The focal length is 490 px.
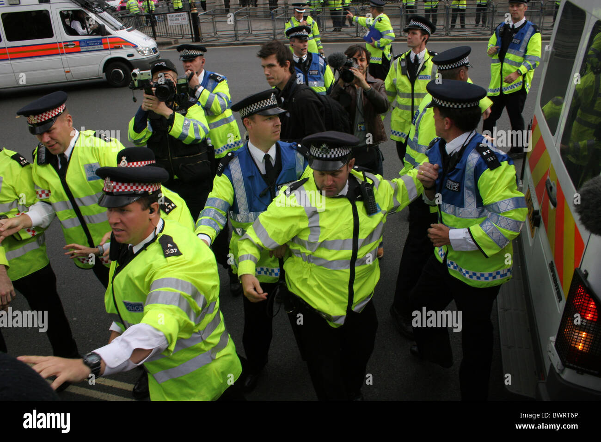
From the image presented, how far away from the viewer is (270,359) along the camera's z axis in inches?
156

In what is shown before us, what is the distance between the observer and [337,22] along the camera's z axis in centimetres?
1711

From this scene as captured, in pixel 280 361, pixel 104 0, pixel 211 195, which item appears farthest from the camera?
pixel 104 0

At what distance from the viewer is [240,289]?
15.7ft

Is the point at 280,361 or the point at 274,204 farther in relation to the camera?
the point at 280,361

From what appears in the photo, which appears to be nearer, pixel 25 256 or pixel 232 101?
pixel 25 256

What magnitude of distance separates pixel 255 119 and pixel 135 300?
1.49m

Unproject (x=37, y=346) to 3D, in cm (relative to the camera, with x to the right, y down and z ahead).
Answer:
(-230, 109, 432)

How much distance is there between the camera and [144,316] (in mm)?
2051

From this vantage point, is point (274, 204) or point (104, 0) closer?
point (274, 204)

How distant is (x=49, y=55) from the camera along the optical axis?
11.9 meters

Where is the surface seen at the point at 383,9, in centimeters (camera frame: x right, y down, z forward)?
(153, -393, 916)

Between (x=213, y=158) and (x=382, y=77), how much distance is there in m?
5.43

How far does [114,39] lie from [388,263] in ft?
33.6

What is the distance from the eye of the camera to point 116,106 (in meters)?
11.3

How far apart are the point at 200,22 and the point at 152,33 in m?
2.18

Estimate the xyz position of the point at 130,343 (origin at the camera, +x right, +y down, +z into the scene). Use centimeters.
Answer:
(-65, 47, 189)

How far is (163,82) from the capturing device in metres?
4.03

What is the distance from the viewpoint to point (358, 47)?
5.70 m

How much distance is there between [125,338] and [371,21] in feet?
28.3

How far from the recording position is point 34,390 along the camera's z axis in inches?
40.1

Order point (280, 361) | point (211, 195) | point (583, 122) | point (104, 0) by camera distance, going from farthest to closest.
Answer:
point (104, 0) > point (280, 361) > point (211, 195) > point (583, 122)

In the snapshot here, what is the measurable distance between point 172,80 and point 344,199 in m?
2.29
